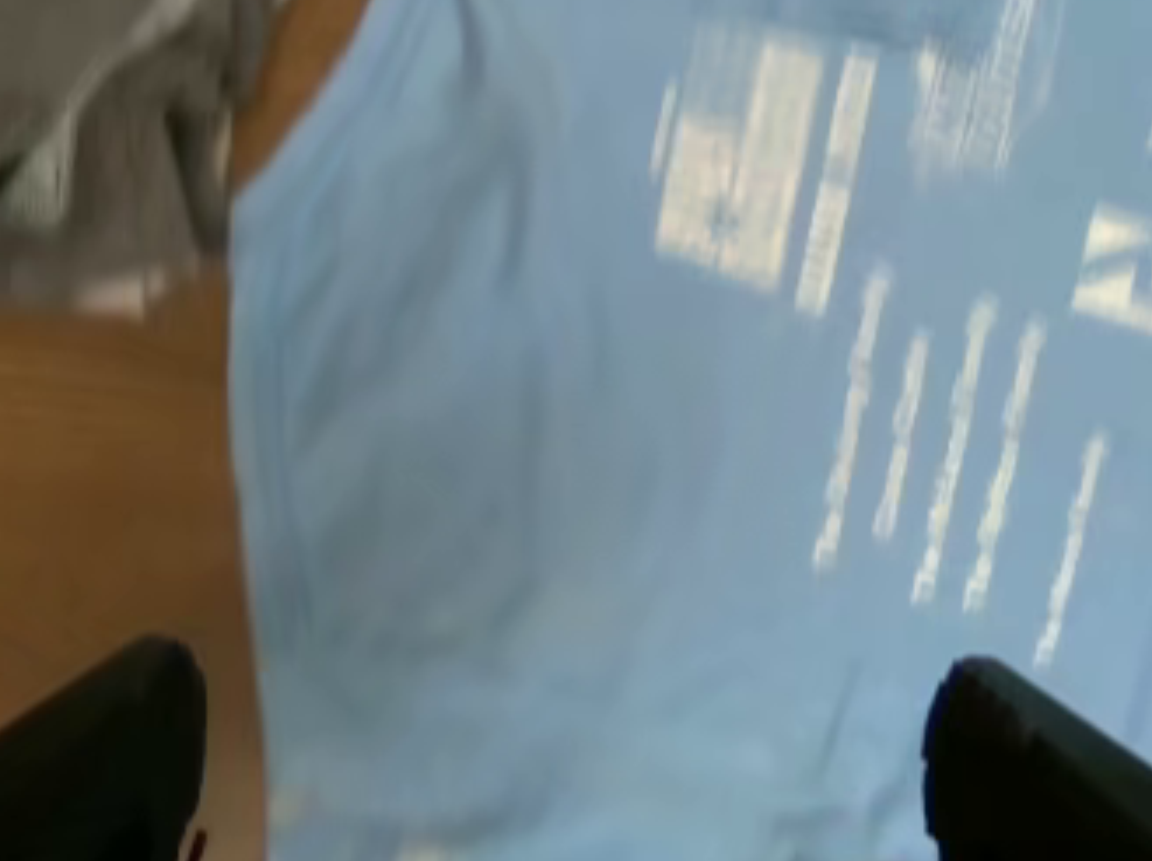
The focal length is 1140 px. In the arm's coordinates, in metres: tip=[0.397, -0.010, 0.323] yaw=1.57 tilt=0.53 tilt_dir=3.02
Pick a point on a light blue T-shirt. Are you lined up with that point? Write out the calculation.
Light blue T-shirt: pixel (964, 218)
Spot straight below the gripper: (509, 450)
Gap right in the image ≈ 0.173 m
Gap up in the image ≈ 0.089 m
Image right, in the arm's axes = (cos(yaw), sin(yaw)) = (cos(1.57), sin(1.57)) = (0.001, 1.000)
Image up, in the arm's axes = (-sin(yaw), cos(yaw)) = (-1.000, 0.001)
Move = gap right * image right + gap up * image up = 0.173 * (0.001, 1.000) + 0.089 * (-1.000, 0.001) = (-0.089, 0.173) m
Goal = tip + move = (0.397, -0.010) + (-0.089, 0.173) = (0.308, 0.163) m
Distance to move = sqrt((-0.089)^2 + 0.173^2) = 0.195 m
Lined up (within 0.02 m)? 0.195 >= 0.02, so no
